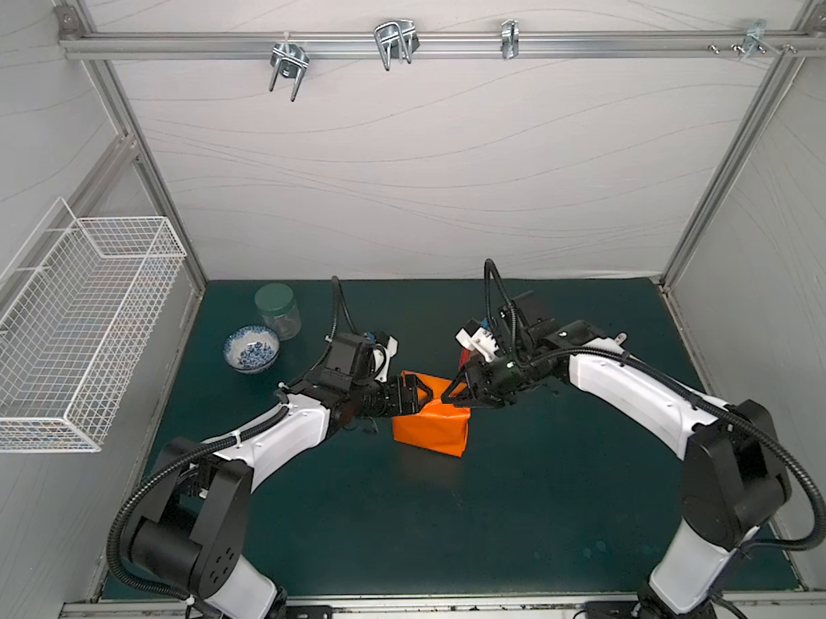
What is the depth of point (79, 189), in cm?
82.9
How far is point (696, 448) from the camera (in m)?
0.47
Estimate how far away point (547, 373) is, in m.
0.66
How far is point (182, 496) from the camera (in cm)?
50.6
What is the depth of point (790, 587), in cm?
80.1
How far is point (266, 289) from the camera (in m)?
1.08
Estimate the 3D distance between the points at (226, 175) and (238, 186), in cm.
3.3
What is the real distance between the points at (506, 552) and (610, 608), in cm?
17.3
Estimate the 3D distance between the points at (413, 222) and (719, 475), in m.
0.83
